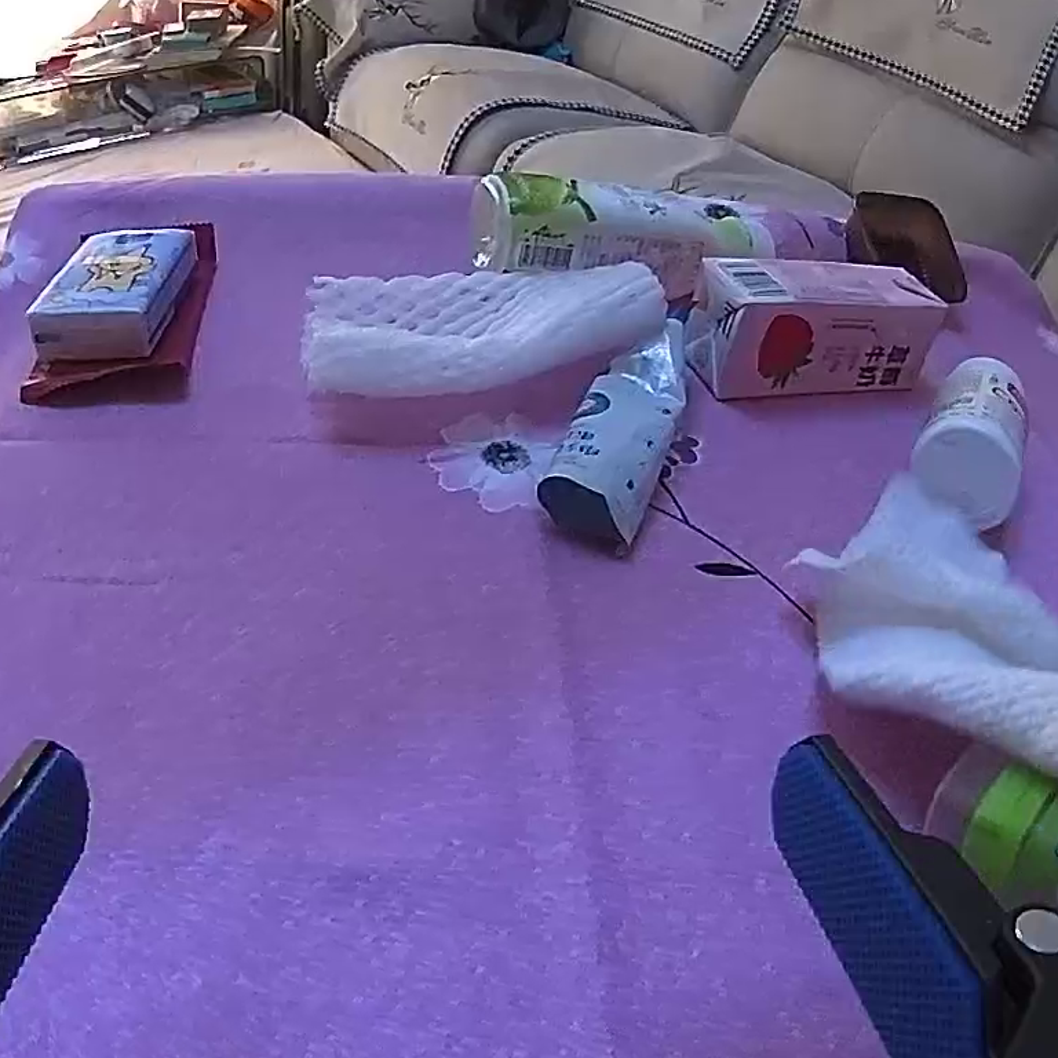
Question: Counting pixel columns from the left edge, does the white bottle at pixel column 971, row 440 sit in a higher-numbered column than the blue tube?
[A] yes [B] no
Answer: [A] yes

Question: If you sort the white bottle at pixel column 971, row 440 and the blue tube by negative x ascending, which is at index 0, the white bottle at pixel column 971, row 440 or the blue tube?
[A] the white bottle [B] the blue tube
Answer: [A] the white bottle

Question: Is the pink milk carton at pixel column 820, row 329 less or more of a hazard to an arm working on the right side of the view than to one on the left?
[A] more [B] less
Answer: [A] more

